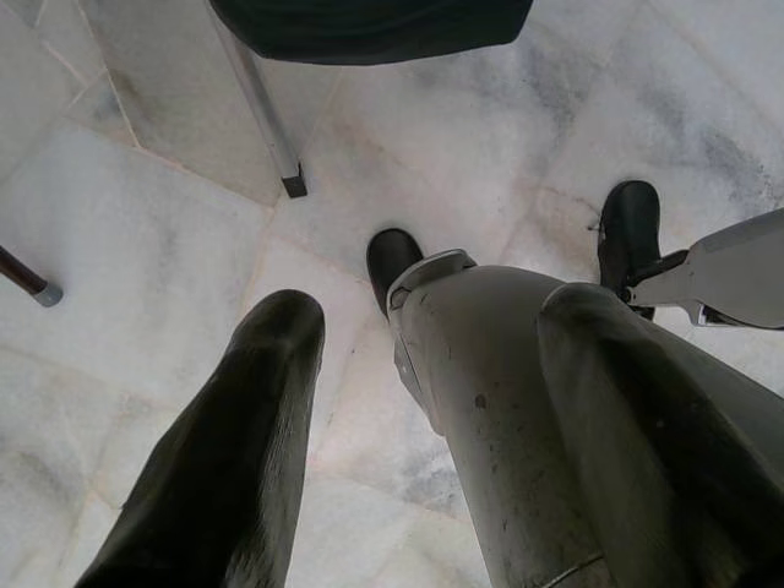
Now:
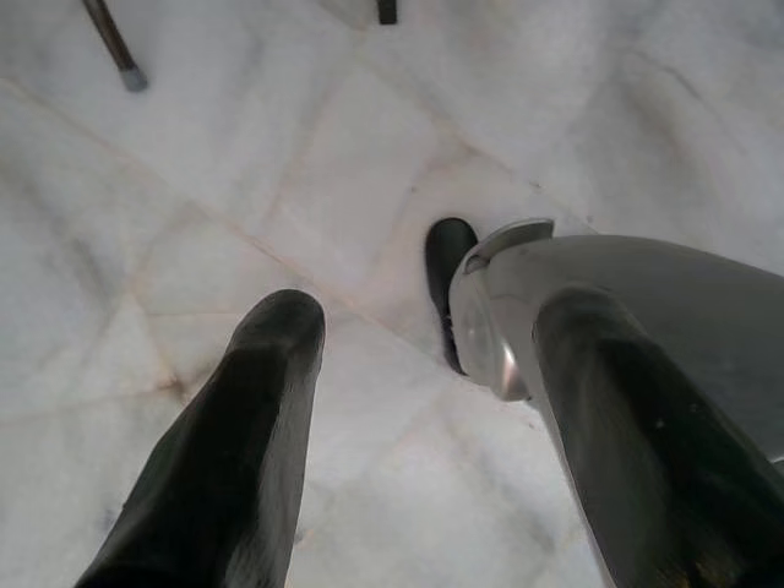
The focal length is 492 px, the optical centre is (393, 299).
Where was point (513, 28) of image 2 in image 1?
[424, 180]
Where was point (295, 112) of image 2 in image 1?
[221, 296]
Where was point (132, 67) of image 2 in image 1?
[44, 288]
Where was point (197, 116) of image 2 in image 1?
[122, 316]
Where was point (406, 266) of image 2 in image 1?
[359, 420]
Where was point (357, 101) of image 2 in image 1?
[281, 275]
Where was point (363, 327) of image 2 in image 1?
[328, 482]
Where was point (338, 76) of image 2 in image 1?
[258, 255]
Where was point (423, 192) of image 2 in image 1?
[363, 351]
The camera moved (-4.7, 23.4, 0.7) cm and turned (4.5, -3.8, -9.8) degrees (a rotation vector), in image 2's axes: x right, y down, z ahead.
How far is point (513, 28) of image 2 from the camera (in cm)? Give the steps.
In image 1: (424, 180)
Lens distortion: small
Corrected for the turn = (424, 180) rotated by (-4.5, 3.8, 9.8) degrees = (473, 229)
Shift in y = 229 - 28 = 201 px
Pixels from centre = 229 - 299 = -70 px
Depth = (focal length · move down - pixels from centre · move ahead) / shift = (492 · 23.4 - (-70) · 0.7) / 201 = (11512.8 - (-49)) / 201 = 11561.8 / 201 = 57.5 cm
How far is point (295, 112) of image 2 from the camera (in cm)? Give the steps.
In image 1: (221, 296)
Lens distortion: small
Corrected for the turn = (221, 296) rotated by (-4.5, 3.8, 9.8) degrees = (256, 308)
Shift in y = 308 - 112 = 196 px
Pixels from centre = 308 - 299 = 9 px
Depth = (focal length · move down - pixels from centre · move ahead) / shift = (492 · 23.4 - 9 · 0.7) / 196 = (11512.8 - 6.3) / 196 = 11506.5 / 196 = 58.7 cm
